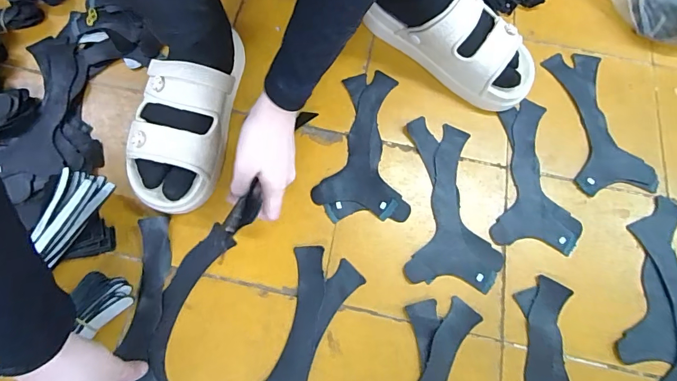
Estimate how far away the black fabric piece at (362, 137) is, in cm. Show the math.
Opposite edges: (364, 74), (380, 219)
Actual size ≈ 19.0 cm
Size in pixels = √((380 − 364)² + (219 − 74)²) = 146 px
Focal length ≈ 400 px
Distance = focal length × actual size / size in pixels = 400 × 19.0 / 146 = 52.1 cm
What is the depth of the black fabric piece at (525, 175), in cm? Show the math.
Opposite edges: (524, 99), (513, 243)
Actual size ≈ 18.4 cm
Size in pixels = √((524 − 513)² + (243 − 99)²) = 144 px
Distance = focal length × actual size / size in pixels = 400 × 18.4 / 144 = 51.1 cm
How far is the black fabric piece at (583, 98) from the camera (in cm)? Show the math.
Opposite edges: (555, 54), (618, 183)
Actual size ≈ 19.3 cm
Size in pixels = √((618 − 555)² + (183 − 54)²) = 144 px
Distance = focal length × actual size / size in pixels = 400 × 19.3 / 144 = 53.6 cm
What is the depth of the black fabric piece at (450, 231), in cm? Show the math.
Opposite edges: (423, 118), (421, 282)
Actual size ≈ 20.3 cm
Size in pixels = √((423 − 421)² + (282 − 118)²) = 164 px
Distance = focal length × actual size / size in pixels = 400 × 20.3 / 164 = 49.5 cm
